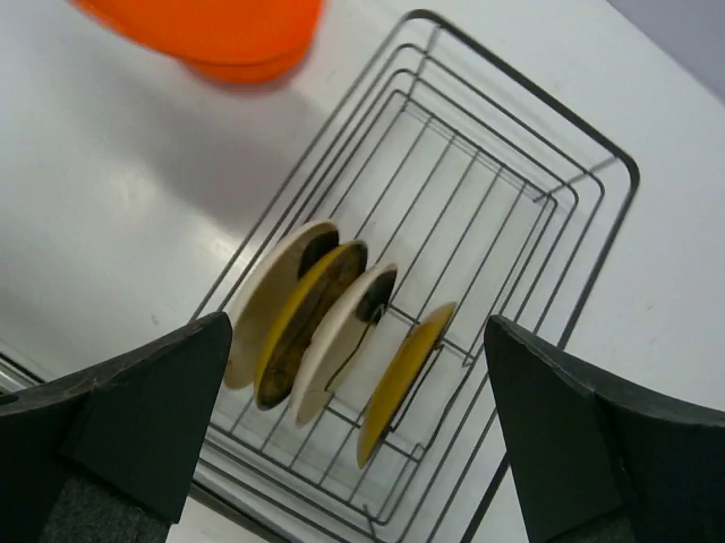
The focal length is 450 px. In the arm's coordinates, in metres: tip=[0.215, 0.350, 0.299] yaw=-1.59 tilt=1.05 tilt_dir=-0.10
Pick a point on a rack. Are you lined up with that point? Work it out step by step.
Rack: at (471, 181)
Spot straight below the gripper: (332, 335)
Error right in the image ~ 0.153 m
Error up in the image ~ 0.168 m
Image right, in the arm's axes = (cos(yaw), sin(yaw)) = (cos(-1.59), sin(-1.59)) = (-0.019, -1.000)
Image up, in the arm's axes = (-sin(yaw), cos(yaw)) = (1.000, -0.019)
Move = error right * image right + error up * image up = 0.153 * (-0.019, -1.000) + 0.168 * (1.000, -0.019) = (0.165, -0.156) m
Target = tip + move = (0.215, 0.350) + (0.165, -0.156) = (0.380, 0.194) m
Distance to move = sqrt(0.165**2 + (-0.156)**2) = 0.227 m
Lined up (within 0.02 m)? 0.227 >= 0.02, so no
